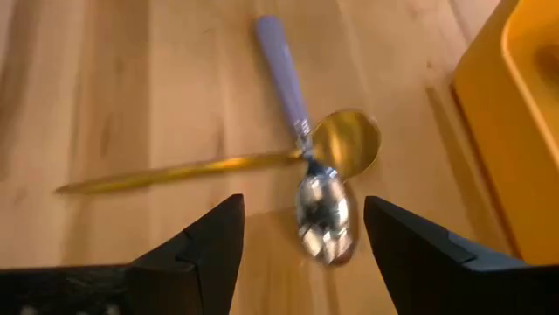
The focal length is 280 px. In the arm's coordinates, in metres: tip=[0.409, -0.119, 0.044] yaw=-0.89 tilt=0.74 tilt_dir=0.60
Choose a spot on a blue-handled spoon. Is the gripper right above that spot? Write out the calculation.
Blue-handled spoon: at (322, 210)
Going straight down, the gripper lands at: (299, 222)
Gap right in the image ≈ 0.011 m
Gap up in the image ≈ 0.005 m
Image right, in the arm's axes = (cos(yaw), sin(yaw)) = (cos(-0.89), sin(-0.89)) = (0.629, -0.777)
Image up, in the arm's axes = (-sin(yaw), cos(yaw)) = (0.777, 0.629)
Move = gap right · image right + gap up · image up = 0.011 · (0.629, -0.777) + 0.005 · (0.777, 0.629) = (0.011, -0.005) m
Target = tip + move = (0.409, -0.119) + (0.011, -0.005) = (0.420, -0.124) m
Distance to move = √(0.011² + (-0.005)²) = 0.012 m
Lined up (within 0.02 m)? 0.012 < 0.02, so yes
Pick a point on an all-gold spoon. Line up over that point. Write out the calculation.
All-gold spoon: at (219, 166)
Going straight down, the gripper lands at: (299, 222)
Gap right in the image ≈ -0.045 m
Gap up in the image ≈ 0.033 m
Image right, in the arm's axes = (cos(yaw), sin(yaw)) = (cos(-0.89), sin(-0.89)) = (0.629, -0.777)
Image up, in the arm's axes = (-sin(yaw), cos(yaw)) = (0.777, 0.629)
Move = gap right · image right + gap up · image up = -0.045 · (0.629, -0.777) + 0.033 · (0.777, 0.629) = (-0.003, 0.056) m
Target = tip + move = (0.409, -0.119) + (-0.003, 0.056) = (0.406, -0.063) m
Distance to move = √((-0.003)² + 0.056²) = 0.056 m
Lined up to begin with (within 0.02 m)? 0.056 ≥ 0.02, so no
